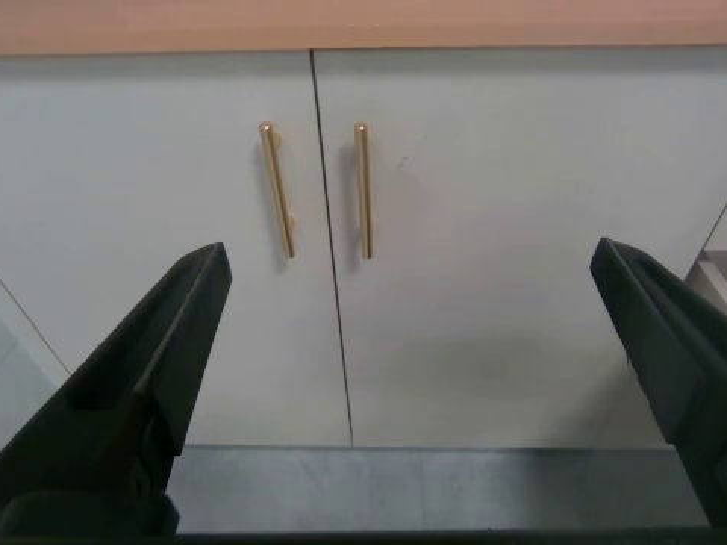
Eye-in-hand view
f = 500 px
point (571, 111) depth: 16.8 inches
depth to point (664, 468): 36.0 inches
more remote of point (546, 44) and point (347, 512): Point (347, 512)
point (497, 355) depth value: 26.4 inches
